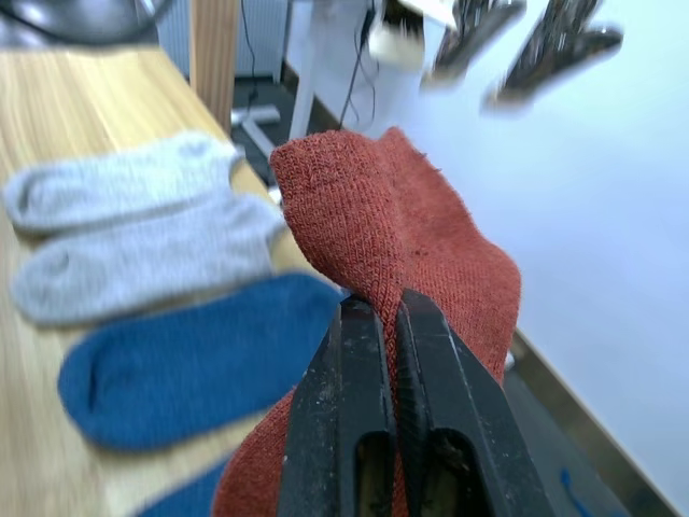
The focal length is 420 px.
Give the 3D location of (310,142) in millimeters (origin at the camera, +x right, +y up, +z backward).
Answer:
(-8, 27, -102)

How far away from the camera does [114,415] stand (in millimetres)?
220

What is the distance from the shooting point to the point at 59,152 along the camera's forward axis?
358mm

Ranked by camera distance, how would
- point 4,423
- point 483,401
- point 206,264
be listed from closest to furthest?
point 483,401 → point 4,423 → point 206,264

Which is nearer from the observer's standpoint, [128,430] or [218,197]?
[128,430]

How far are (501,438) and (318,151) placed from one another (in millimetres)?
72

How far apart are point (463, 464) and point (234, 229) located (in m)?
0.299

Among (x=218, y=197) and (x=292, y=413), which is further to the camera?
(x=218, y=197)

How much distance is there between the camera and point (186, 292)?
0.288 m

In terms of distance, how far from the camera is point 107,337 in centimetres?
24.6

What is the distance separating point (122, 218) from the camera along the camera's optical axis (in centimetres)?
31.5

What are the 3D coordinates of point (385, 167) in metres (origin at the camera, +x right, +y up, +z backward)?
(0.011, 0.025, -0.117)

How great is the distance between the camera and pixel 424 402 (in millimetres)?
64

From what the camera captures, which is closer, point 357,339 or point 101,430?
point 357,339

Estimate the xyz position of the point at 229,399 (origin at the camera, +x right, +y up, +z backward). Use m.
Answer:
(-0.068, -0.085, -0.248)

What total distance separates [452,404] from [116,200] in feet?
1.097

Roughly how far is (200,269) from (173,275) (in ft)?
0.061

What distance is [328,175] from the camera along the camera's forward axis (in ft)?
0.329

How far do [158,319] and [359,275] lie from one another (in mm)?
215

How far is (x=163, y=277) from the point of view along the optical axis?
286 millimetres

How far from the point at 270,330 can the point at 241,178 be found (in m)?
0.168

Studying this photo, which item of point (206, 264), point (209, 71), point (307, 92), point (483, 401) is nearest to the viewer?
point (483, 401)

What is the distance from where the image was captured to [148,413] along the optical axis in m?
0.227
